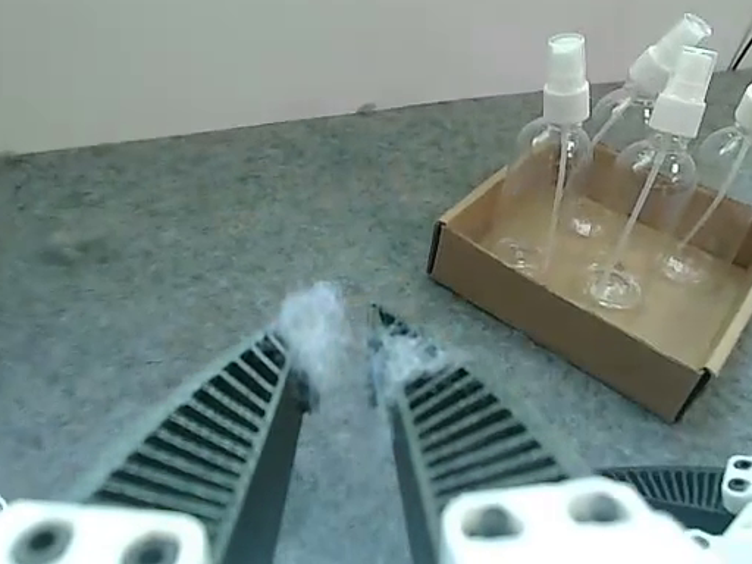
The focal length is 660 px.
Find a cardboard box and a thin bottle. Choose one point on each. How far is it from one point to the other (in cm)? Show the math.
Cardboard box: pixel (657, 351), depth ≈ 30.5 cm
Thin bottle: pixel (547, 171), depth ≈ 37.4 cm
Difference across the image ≈ 9.2 cm
Depth difference = 37.4 - 30.5 = 6.9 cm
Straight-line distance = sqrt(difference across the image^2 + depth difference^2) = sqrt(9.2^2 + 6.9^2) = 11.5 cm
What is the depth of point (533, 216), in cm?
43.7
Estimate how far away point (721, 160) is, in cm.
36.1
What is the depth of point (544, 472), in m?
0.085
